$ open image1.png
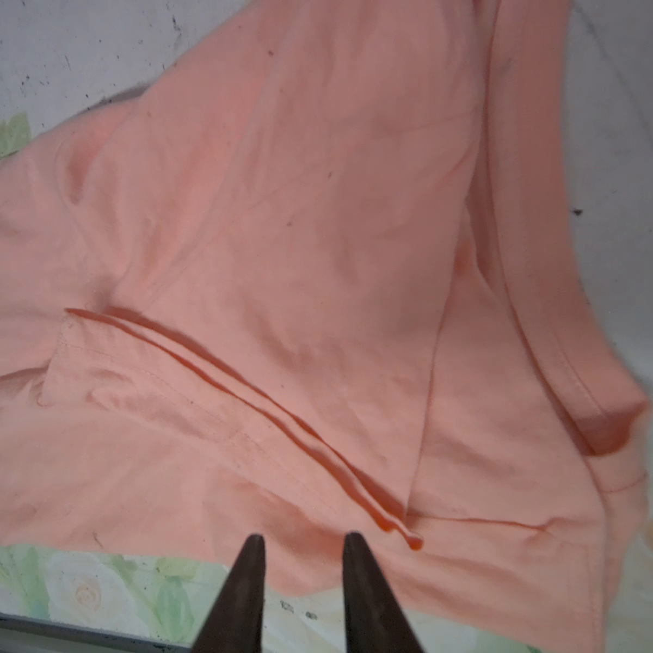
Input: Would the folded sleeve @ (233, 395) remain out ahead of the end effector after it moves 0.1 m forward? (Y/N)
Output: N
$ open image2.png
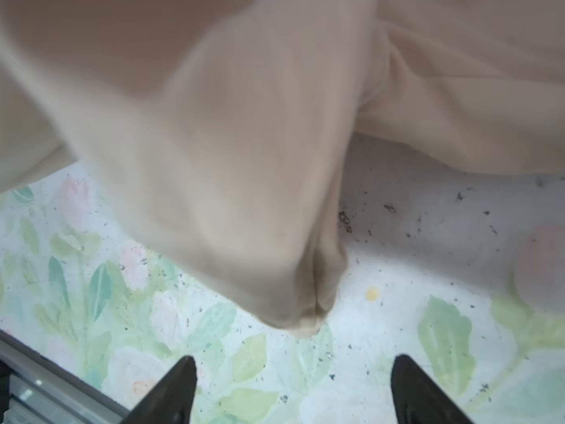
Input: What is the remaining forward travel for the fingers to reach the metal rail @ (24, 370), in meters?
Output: 0.129
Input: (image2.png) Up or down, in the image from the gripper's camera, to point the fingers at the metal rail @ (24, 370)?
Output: down
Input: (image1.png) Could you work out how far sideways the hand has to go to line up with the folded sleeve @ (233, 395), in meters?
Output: left by 0.032
